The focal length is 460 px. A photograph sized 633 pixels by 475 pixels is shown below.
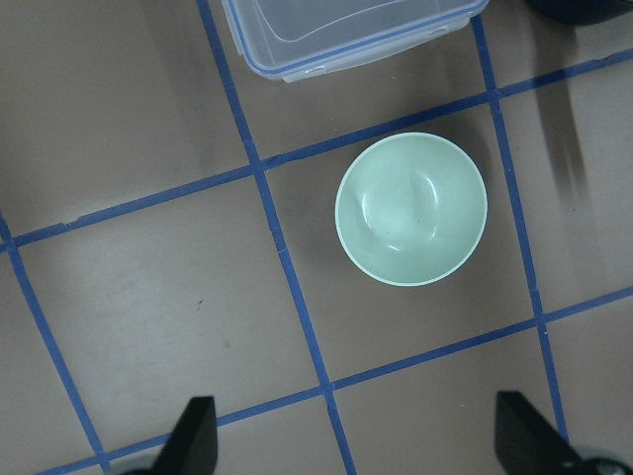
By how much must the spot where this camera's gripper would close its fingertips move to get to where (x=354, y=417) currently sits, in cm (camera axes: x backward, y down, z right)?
(-33.3, 13.5, 2.7)

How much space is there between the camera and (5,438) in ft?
1.53

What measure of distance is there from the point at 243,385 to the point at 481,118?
36.0 centimetres

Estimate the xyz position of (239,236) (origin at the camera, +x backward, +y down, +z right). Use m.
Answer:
(-0.450, -0.001, -0.077)

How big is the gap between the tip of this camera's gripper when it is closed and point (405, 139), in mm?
283

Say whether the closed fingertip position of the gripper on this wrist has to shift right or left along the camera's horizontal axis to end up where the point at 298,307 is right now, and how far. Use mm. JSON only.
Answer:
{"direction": "left", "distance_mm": 32}

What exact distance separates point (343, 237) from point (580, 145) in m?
0.26

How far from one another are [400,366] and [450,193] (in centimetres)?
19.0

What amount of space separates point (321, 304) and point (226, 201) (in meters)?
0.14

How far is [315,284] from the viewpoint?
0.47 metres

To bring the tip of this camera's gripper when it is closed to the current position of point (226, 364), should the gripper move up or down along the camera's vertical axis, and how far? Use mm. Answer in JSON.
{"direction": "down", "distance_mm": 73}

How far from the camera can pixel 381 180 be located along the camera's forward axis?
0.44 meters

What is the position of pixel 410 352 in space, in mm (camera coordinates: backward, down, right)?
(-485, 121, 97)

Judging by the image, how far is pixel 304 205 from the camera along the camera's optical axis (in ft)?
1.48

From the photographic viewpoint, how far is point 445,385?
494mm

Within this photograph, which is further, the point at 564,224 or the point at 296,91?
the point at 564,224

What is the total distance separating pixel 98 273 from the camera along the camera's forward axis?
44.4 centimetres

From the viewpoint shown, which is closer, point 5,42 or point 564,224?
point 5,42

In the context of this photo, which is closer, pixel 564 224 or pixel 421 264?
pixel 421 264

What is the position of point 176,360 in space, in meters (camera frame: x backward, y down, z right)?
(-0.466, 0.125, -0.144)

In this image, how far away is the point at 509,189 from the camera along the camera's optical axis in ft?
1.52

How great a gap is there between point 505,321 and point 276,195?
0.902ft

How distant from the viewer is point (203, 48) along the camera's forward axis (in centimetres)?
41.9

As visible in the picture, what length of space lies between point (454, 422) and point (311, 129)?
348 millimetres

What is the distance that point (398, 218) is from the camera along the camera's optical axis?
1.483 ft
